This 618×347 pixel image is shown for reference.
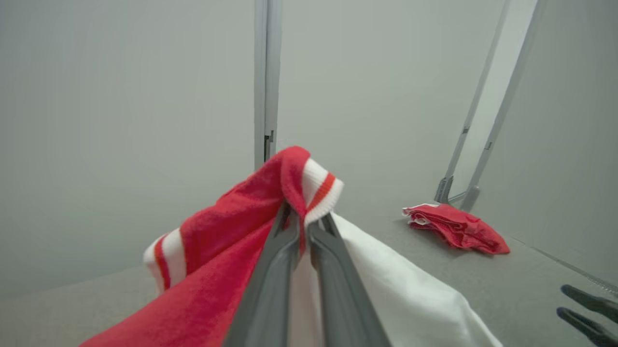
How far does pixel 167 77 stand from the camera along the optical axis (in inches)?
19.32

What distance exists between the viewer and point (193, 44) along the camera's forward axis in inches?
19.40

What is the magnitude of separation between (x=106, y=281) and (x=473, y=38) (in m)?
1.384

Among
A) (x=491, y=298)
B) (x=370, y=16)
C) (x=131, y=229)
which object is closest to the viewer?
(x=491, y=298)

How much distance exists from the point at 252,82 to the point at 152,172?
1.053 feet

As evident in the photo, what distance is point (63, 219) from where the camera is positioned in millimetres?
479

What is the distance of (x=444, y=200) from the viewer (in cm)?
132.3

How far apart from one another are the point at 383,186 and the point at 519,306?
27.89 inches

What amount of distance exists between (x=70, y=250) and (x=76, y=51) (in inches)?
16.59

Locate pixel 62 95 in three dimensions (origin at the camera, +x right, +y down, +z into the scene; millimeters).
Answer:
(-456, -165, 410)

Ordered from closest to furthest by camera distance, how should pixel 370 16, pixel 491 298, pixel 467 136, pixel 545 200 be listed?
pixel 491 298, pixel 370 16, pixel 545 200, pixel 467 136

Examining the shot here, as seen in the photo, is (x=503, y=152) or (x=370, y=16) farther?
(x=503, y=152)

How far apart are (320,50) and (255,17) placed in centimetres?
19.5

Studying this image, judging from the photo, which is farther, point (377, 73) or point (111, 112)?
point (377, 73)

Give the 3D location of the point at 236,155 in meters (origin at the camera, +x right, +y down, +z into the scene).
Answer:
(-0.197, -0.078, 0.636)

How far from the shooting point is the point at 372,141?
2.926 ft

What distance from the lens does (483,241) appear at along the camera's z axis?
0.450 m

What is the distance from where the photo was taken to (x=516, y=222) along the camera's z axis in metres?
1.013

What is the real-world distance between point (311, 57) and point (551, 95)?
3.078ft

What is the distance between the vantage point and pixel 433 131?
1.054 meters

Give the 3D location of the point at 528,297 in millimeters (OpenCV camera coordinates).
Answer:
(354, 183, 366)

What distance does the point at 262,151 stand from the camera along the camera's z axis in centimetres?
68.0

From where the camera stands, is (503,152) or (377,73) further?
(503,152)
